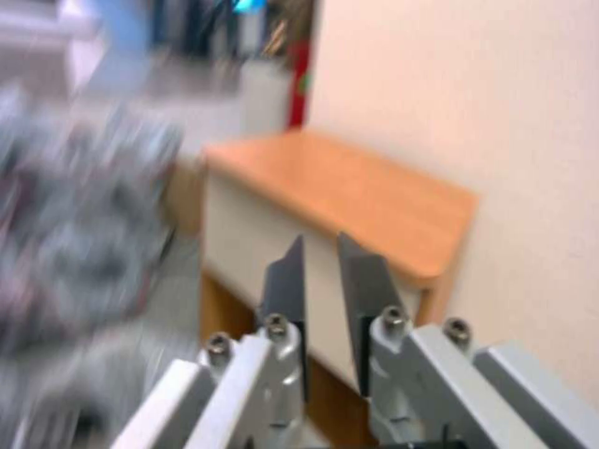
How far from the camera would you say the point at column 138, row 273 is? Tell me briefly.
Close to 439 mm.
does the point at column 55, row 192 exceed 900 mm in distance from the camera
no
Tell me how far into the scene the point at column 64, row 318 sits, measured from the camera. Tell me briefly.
Roughly 379 mm from the viewpoint.
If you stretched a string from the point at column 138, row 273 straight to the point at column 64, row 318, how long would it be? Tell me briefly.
Roughly 94 mm in a straight line.
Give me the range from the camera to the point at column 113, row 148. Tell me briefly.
Estimated at 496 mm.
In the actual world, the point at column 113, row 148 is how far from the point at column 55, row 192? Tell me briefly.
Somewhere around 98 mm.
